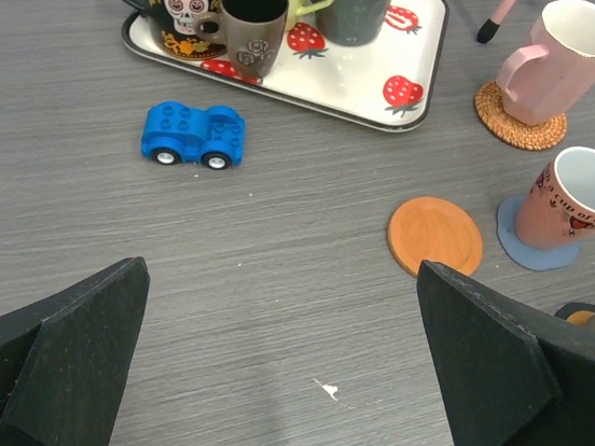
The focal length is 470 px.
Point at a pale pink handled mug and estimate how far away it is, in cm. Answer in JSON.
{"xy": [573, 65], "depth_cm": 42.8}
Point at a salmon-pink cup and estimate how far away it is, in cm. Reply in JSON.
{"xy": [557, 218], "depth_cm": 38.9}
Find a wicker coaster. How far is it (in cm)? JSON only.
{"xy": [526, 137], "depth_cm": 51.2}
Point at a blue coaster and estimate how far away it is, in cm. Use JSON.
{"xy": [536, 259], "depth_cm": 43.7}
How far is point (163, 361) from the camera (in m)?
0.36
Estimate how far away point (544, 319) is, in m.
0.09
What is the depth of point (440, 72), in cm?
55.9
